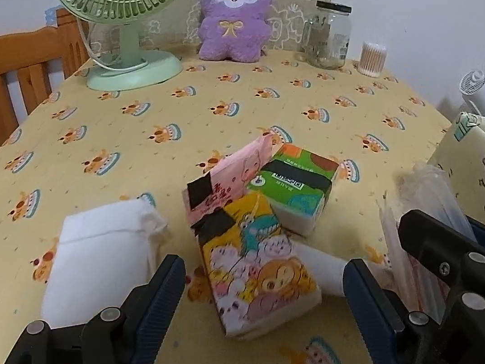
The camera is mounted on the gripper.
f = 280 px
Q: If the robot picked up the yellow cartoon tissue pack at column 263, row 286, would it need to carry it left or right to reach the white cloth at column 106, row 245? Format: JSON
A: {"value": "left"}
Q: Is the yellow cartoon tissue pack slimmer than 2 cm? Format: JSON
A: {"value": false}
